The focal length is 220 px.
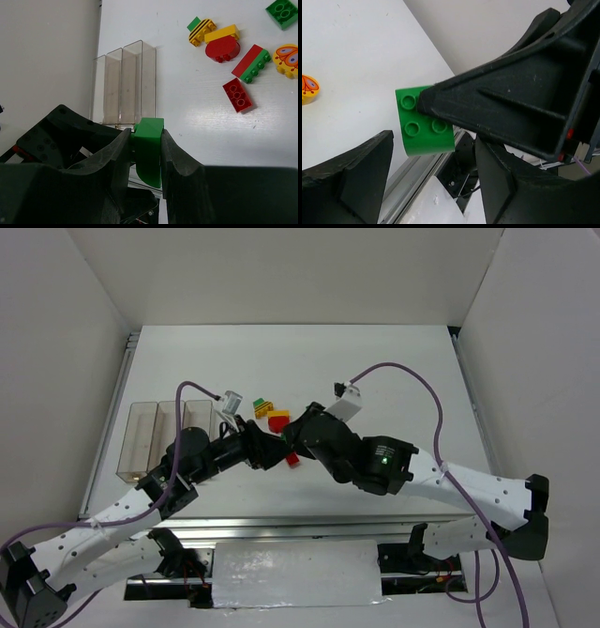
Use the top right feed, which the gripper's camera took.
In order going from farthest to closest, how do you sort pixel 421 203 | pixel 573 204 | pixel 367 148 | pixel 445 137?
pixel 421 203, pixel 445 137, pixel 367 148, pixel 573 204

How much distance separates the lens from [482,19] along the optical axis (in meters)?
0.68

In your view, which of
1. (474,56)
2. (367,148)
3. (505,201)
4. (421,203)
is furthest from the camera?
(474,56)

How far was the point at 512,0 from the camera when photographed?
0.63 m

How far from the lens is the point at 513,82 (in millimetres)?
125

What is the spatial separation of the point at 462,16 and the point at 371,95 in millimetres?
416

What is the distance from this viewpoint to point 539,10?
61.0cm

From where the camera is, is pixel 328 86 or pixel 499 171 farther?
pixel 328 86

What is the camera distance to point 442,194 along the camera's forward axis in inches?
19.12

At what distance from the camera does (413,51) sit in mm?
636

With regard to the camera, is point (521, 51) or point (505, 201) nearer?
point (505, 201)

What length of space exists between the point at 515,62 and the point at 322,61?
0.41 meters

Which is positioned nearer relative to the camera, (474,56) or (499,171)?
(499,171)

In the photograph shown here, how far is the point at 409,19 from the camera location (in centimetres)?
69.3

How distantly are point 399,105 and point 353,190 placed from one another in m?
0.06

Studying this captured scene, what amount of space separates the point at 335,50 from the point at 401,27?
0.26m

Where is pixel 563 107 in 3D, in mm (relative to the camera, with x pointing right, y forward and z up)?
(61, 121, 2)

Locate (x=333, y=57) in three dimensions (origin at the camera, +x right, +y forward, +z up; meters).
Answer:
(-0.236, 0.428, 0.109)

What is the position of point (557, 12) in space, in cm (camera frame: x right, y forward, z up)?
(7.7, 16.0, 7.2)

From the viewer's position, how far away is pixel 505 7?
2.103 ft

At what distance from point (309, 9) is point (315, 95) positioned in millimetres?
218

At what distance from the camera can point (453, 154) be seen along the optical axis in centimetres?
56.1

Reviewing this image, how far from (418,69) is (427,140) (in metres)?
0.51
